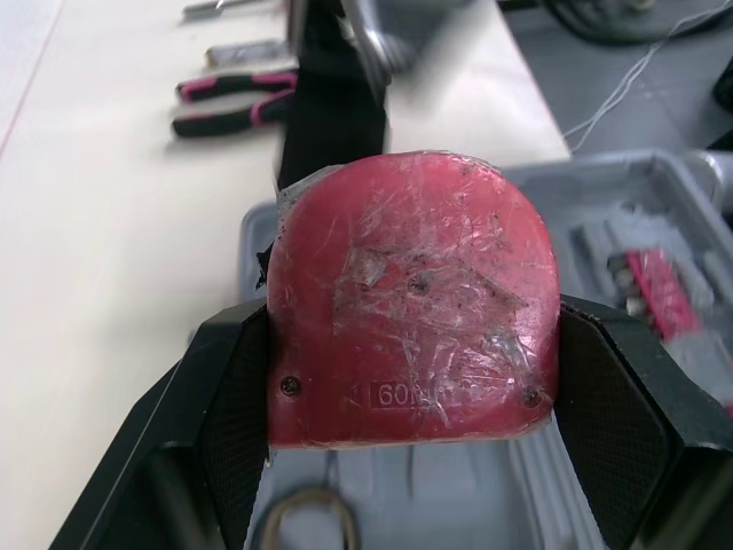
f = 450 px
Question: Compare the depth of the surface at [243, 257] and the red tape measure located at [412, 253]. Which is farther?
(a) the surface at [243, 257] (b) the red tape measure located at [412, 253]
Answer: a

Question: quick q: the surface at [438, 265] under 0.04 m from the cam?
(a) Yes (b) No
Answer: b

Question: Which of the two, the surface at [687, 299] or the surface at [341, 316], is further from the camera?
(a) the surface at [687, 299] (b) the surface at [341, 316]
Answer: a

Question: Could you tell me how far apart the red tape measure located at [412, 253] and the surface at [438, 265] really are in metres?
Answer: 0.005 m

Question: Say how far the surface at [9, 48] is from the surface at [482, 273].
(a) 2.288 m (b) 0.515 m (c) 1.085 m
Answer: b

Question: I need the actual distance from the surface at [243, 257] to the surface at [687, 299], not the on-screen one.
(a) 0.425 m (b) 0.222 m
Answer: b

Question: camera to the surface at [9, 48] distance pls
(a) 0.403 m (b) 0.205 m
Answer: a

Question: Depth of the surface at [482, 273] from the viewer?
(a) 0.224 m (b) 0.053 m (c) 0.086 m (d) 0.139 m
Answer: c

